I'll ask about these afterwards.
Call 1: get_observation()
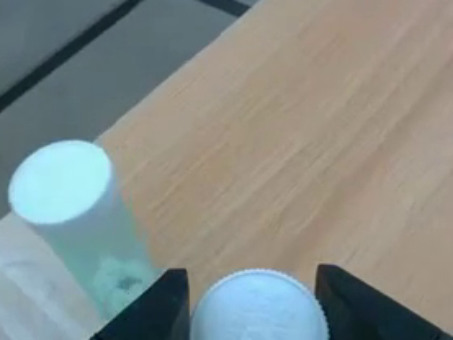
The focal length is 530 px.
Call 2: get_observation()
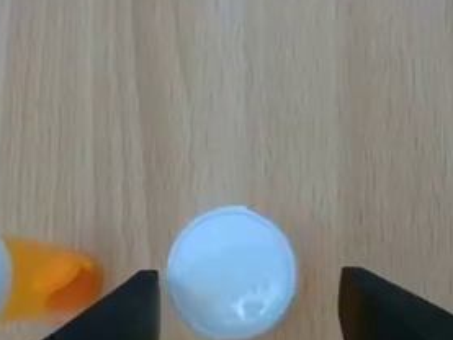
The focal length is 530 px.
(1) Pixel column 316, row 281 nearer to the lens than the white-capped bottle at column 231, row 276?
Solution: Nope
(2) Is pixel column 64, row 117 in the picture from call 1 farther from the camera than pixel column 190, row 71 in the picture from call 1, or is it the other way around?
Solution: pixel column 64, row 117 in the picture from call 1
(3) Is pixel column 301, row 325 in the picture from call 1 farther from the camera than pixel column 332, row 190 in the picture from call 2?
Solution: Nope
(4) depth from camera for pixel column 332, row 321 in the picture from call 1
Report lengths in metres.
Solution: 0.09
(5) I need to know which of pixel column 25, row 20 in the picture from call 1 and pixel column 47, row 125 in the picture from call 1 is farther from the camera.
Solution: pixel column 25, row 20 in the picture from call 1
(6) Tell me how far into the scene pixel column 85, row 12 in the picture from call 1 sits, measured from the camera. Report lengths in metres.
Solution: 1.93
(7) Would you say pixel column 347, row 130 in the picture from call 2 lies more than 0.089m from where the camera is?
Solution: Yep
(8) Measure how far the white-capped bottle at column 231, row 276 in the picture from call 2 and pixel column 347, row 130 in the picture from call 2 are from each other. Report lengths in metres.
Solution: 0.08
